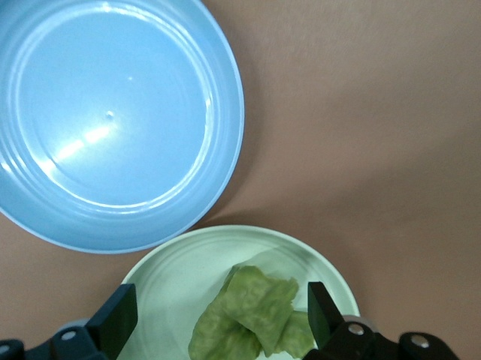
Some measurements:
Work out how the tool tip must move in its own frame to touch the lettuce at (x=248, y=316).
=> 15 millimeters right, 39 millimeters down and 34 millimeters forward
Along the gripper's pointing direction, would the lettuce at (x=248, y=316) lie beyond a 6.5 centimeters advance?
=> no
